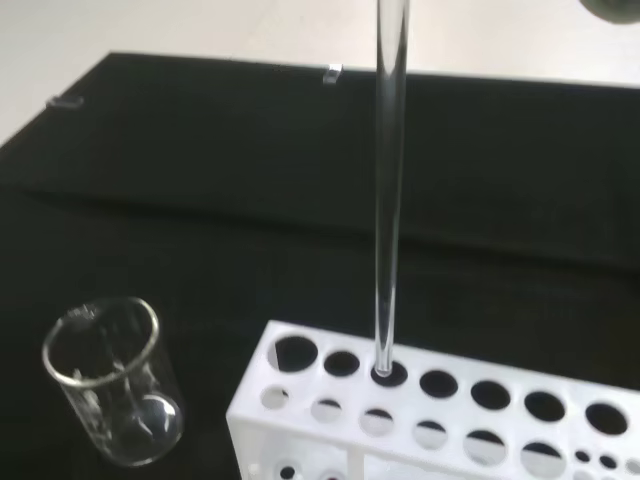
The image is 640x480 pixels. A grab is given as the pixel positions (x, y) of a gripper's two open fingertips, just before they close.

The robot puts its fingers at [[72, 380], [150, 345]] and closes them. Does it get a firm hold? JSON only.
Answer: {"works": false, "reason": "too_narrow"}

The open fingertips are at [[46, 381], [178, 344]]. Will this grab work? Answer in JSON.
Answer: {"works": true}

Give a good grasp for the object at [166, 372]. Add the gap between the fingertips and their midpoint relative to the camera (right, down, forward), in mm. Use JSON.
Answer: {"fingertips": [[40, 395], [177, 331]], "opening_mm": 90, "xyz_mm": [-136, 79, 398]}

